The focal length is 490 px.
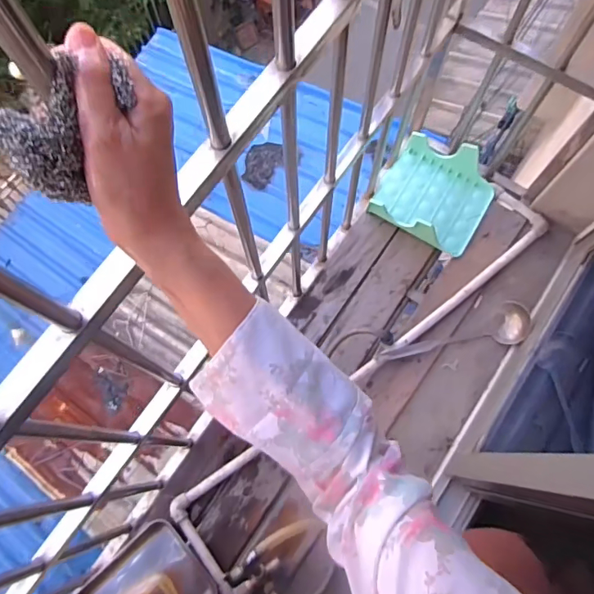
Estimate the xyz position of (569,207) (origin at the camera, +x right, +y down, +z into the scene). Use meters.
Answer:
(0.594, -0.195, 1.077)

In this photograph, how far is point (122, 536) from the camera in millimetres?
1012

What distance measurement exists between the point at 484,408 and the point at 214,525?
1.964 ft

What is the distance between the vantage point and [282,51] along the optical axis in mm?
457

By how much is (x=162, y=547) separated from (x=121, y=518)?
0.365 ft

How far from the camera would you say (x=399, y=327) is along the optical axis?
1.075m

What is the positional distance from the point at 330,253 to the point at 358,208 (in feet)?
0.451

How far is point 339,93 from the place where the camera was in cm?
62.7

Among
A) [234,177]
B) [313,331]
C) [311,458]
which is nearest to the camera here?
[311,458]

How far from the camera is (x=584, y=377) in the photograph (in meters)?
1.040

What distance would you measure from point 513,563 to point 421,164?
0.924 m

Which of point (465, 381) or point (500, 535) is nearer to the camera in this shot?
point (500, 535)

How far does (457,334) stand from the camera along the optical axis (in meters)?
1.095

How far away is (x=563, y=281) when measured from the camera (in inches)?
40.75

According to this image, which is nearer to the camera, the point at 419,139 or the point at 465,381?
the point at 465,381

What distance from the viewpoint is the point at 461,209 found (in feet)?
3.848

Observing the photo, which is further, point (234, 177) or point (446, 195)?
point (446, 195)

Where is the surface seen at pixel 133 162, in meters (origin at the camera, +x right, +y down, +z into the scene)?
(-0.091, -0.075, 0.270)

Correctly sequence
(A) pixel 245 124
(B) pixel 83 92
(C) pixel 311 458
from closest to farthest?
(B) pixel 83 92, (C) pixel 311 458, (A) pixel 245 124

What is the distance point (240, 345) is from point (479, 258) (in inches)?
36.99

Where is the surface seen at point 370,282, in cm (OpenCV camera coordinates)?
(16.9, -3.3, 112.8)

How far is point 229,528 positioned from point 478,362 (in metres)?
0.637

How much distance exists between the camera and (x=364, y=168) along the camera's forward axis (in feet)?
3.961
